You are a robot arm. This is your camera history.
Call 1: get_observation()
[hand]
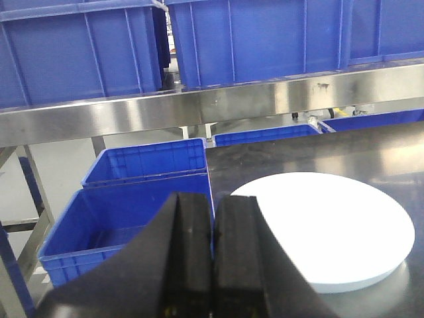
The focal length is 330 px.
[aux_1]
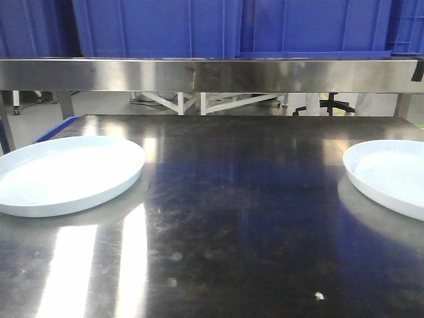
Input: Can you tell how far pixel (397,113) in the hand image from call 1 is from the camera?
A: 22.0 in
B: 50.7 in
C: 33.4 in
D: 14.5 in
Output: B
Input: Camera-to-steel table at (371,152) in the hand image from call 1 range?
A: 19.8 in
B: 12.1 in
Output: A
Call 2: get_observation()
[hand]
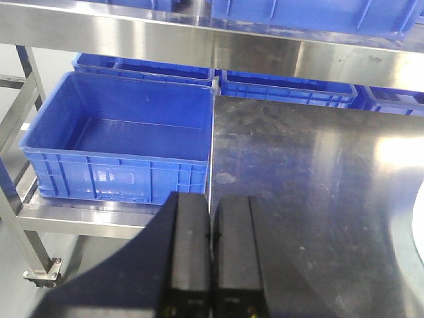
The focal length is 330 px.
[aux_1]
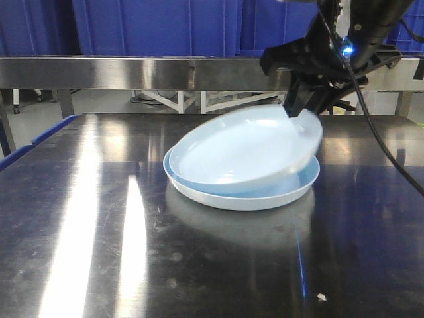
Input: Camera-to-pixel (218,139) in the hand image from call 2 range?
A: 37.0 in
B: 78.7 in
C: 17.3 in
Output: C
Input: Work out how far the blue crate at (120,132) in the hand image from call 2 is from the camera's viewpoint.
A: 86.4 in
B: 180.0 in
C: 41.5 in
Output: C
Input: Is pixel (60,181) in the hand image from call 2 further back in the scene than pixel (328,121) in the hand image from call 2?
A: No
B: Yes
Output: B
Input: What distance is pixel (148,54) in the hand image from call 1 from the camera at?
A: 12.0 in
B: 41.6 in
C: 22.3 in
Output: C
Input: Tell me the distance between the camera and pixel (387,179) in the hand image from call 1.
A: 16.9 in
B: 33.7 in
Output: A
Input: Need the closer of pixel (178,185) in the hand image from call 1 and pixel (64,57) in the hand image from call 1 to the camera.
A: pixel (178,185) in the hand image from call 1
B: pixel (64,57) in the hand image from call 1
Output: B
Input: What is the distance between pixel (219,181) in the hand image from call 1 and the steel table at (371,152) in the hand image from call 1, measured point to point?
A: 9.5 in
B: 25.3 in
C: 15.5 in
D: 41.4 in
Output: A
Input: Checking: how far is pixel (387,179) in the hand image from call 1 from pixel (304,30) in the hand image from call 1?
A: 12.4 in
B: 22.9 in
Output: A
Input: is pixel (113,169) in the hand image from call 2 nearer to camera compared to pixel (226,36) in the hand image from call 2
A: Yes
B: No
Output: B
